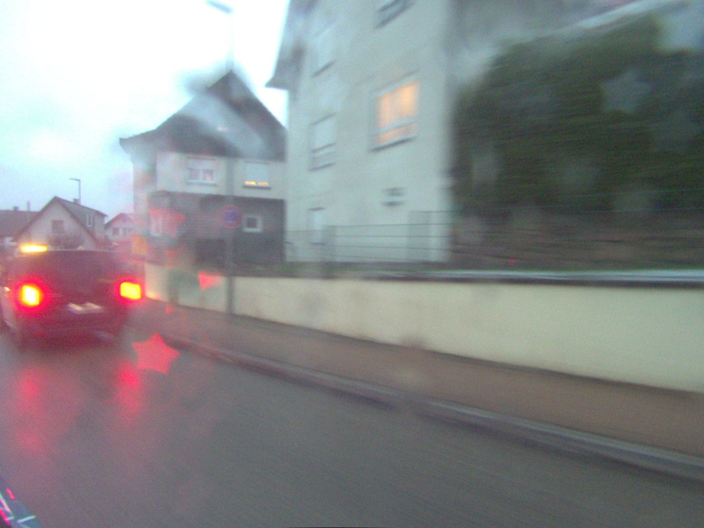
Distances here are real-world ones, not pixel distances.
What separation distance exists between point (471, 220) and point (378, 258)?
118 inches

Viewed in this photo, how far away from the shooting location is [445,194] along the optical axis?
912cm

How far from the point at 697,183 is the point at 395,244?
583cm

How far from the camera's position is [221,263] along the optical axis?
13457 mm

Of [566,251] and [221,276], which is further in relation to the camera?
[221,276]

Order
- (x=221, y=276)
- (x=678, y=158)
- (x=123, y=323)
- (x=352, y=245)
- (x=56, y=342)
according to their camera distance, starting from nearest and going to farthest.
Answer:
(x=678, y=158)
(x=56, y=342)
(x=123, y=323)
(x=352, y=245)
(x=221, y=276)

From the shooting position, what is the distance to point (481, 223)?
8748 millimetres

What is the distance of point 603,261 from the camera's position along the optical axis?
7078mm

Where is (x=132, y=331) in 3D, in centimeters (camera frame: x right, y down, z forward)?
(-394, 119, 775)

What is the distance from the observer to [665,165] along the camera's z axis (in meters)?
6.30

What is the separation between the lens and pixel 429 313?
22.8ft

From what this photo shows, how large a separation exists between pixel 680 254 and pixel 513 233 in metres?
2.50

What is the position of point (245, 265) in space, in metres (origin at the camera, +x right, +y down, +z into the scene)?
(-3.55, 0.05, 14.47)

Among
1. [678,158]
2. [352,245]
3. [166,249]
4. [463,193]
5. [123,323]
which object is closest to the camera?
[678,158]

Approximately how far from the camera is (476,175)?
28.3ft

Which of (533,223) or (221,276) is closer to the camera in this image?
(533,223)

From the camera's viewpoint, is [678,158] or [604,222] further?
[604,222]

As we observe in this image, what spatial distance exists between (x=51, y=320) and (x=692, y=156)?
385 inches

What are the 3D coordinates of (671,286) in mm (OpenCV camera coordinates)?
(3379, 228, 4762)

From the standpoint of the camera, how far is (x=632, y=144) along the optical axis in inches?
258

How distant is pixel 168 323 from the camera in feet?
38.1

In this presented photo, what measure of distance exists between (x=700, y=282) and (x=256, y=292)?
8.91 metres

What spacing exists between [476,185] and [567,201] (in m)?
1.76
